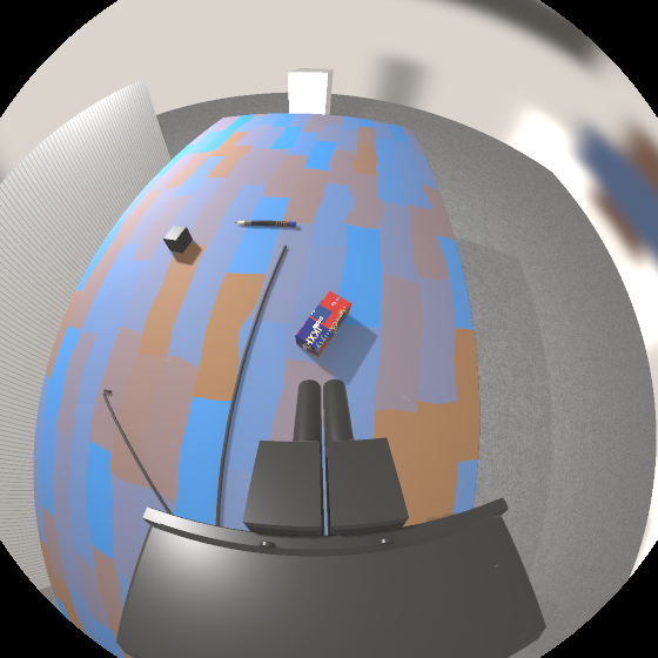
- Measure how far the cube seen at (178, 239) sits above or below the gripper's centerline in the wrist view. I need it in cm. Use signs: + is up.
= 9.2
- Can you tell me how I should move the hand, sideways, vertically and forward or back, to get to the box seen at (323, 323)? I need it in cm. Use signs: + is right and up and forward.
= [0.3, 0.1, 10.0]
- If the jaws kept going straight ahead, would they pass within 5 centimeters of the pencil?
= no
- Tell me whether the cube seen at (178, 239) sits left of the fingers.
= yes
